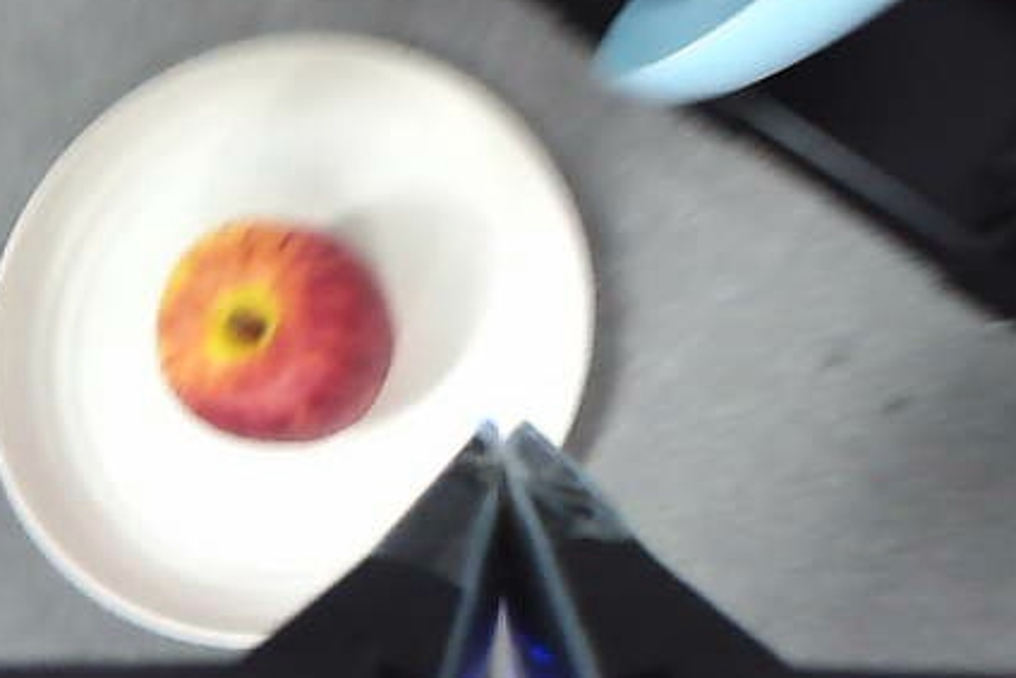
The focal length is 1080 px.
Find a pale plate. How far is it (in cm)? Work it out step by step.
Pixel: (207, 533)
Endpoints: (7, 490), (534, 141)
Span in pixels = √((534 - 7)² + (490 - 141)²) = 632 px
Real span ≈ 20.4 cm
Depth = focal length × real span / span in pixels = 1080 × 20.4 / 632 = 34.9 cm
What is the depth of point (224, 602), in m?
0.344
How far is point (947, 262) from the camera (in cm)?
36.1
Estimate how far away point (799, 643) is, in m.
0.339
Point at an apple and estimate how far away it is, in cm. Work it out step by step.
Pixel: (276, 341)
Endpoints: (156, 330), (391, 330)
Span in pixels = 391 - 156 = 235 px
Real span ≈ 6.9 cm
Depth = focal length × real span / span in pixels = 1080 × 6.9 / 235 = 31.7 cm
